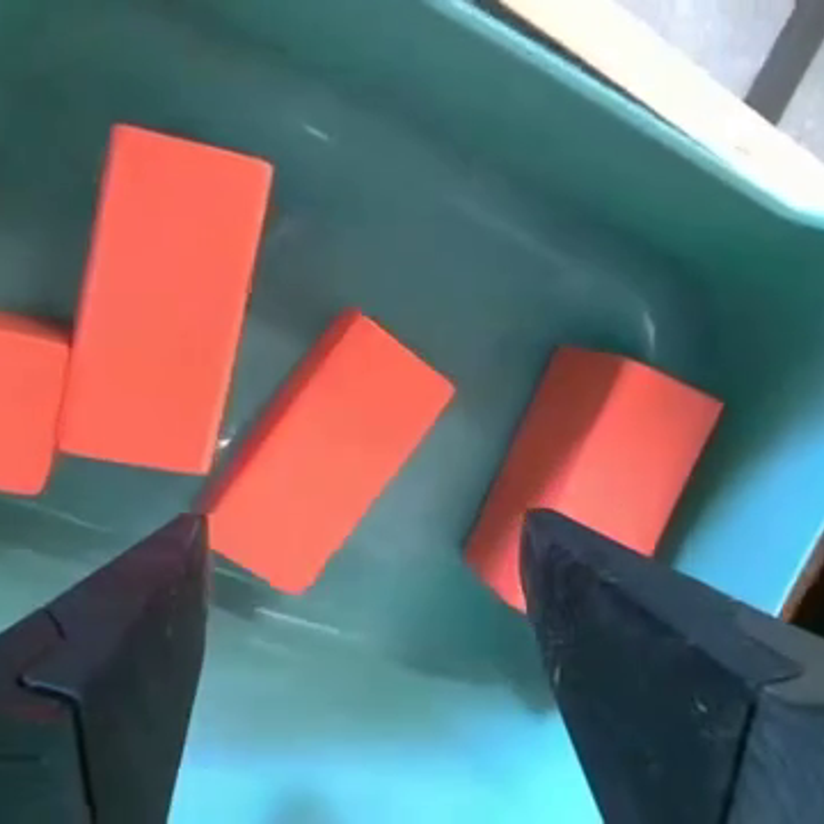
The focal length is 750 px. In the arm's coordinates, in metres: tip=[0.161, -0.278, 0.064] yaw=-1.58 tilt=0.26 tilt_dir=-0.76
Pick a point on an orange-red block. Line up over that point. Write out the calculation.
Orange-red block: pixel (616, 426)
Going straight down, the gripper lands at: (311, 460)
Gap right in the picture ≈ 0.068 m
Gap up in the picture ≈ 0.006 m
Picture right, in the arm's axes = (cos(yaw), sin(yaw)) = (cos(-1.58), sin(-1.58)) = (-0.009, -1.000)
Picture up, in the arm's axes = (-sin(yaw), cos(yaw)) = (1.000, -0.009)
Move = gap right × picture right + gap up × picture up = 0.068 × (-0.009, -1.000) + 0.006 × (1.000, -0.009) = (0.005, -0.068) m
New position = tip + move = (0.161, -0.278) + (0.005, -0.068) = (0.166, -0.346) m
Distance to move = √(0.005² + (-0.068)²) = 0.068 m
Lined up before the move (within 0.02 m)? 0.068 ≥ 0.02, so no
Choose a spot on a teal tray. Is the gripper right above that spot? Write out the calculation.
Teal tray: pixel (500, 214)
Going straight down, the gripper lands at: (311, 460)
Gap right in the picture ≈ 0.050 m
Gap up in the picture ≈ 0.053 m
Picture right, in the arm's axes = (cos(yaw), sin(yaw)) = (cos(-1.58), sin(-1.58)) = (-0.009, -1.000)
Picture up, in the arm's axes = (-sin(yaw), cos(yaw)) = (1.000, -0.009)
Move = gap right × picture right + gap up × picture up = 0.050 × (-0.009, -1.000) + 0.053 × (1.000, -0.009) = (0.053, -0.050) m
New position = tip + move = (0.161, -0.278) + (0.053, -0.050) = (0.214, -0.328) m
Distance to move = √(0.053² + (-0.050)²) = 0.073 m
Lined up (within 0.02 m)? 0.073 ≥ 0.02, so no
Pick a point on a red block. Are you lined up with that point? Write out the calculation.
Red block: pixel (184, 191)
Going straight down, the gripper lands at: (311, 460)
Gap right in the picture ≈ -0.026 m
Gap up in the picture ≈ 0.053 m
Picture right, in the arm's axes = (cos(yaw), sin(yaw)) = (cos(-1.58), sin(-1.58)) = (-0.009, -1.000)
Picture up, in the arm's axes = (-sin(yaw), cos(yaw)) = (1.000, -0.009)
Move = gap right × picture right + gap up × picture up = -0.026 × (-0.009, -1.000) + 0.053 × (1.000, -0.009) = (0.053, 0.026) m
New position = tip + move = (0.161, -0.278) + (0.053, 0.026) = (0.214, -0.252) m
Distance to move = √(0.053² + 0.026²) = 0.059 m
Lined up (within 0.02 m)? 0.059 ≥ 0.02, so no
